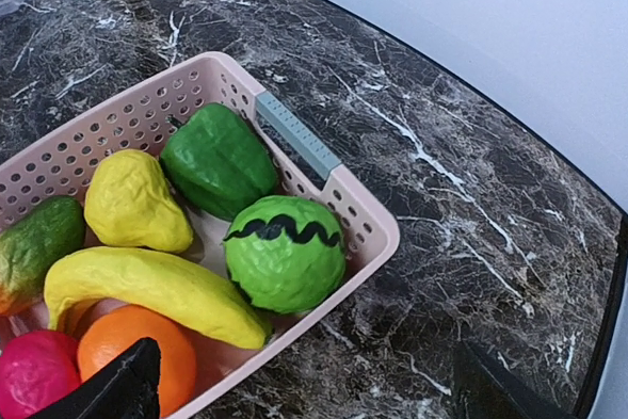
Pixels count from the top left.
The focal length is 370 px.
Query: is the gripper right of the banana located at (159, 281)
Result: yes
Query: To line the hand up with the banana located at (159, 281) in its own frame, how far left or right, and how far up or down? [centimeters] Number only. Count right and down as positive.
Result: -8.3, 4.8
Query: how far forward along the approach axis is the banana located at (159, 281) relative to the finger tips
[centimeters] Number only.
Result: 8.4
